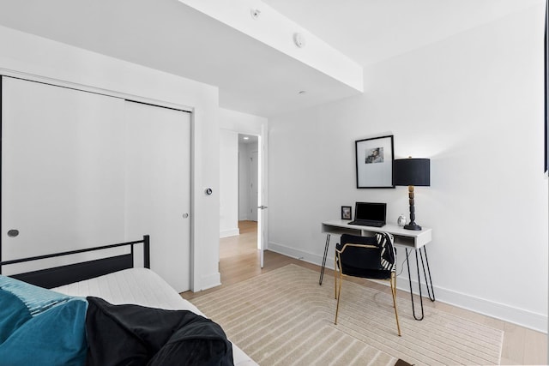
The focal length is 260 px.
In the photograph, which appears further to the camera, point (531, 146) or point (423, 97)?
point (423, 97)

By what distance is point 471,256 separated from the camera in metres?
2.44

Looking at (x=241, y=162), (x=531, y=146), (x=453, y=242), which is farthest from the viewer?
(x=241, y=162)

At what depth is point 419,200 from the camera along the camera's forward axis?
2.76 m

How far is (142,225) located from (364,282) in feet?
8.41

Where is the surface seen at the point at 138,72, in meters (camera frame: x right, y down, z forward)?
(-1.31, -1.07, 2.47)

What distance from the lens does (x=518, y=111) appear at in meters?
2.18

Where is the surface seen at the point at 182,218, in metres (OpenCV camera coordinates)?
(-1.02, 0.39, 2.83)

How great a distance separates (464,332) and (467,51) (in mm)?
2506

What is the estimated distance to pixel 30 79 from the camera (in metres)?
1.95

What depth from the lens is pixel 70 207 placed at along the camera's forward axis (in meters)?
2.11

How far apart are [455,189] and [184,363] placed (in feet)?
9.18

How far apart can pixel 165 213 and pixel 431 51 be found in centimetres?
325

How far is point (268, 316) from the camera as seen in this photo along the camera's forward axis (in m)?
2.30

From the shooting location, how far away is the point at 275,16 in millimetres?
2131

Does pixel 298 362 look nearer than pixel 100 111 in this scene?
Yes

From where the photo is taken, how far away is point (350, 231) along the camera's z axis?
2.98 metres

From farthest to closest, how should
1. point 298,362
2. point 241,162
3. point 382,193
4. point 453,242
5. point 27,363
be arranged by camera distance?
point 241,162 → point 382,193 → point 453,242 → point 298,362 → point 27,363

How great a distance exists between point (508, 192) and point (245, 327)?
8.36ft

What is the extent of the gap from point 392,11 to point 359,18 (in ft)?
0.86

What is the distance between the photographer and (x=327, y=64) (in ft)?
8.73

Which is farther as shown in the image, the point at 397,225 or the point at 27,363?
the point at 397,225

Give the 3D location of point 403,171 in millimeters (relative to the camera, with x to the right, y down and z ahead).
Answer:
(1270, -118, 2514)
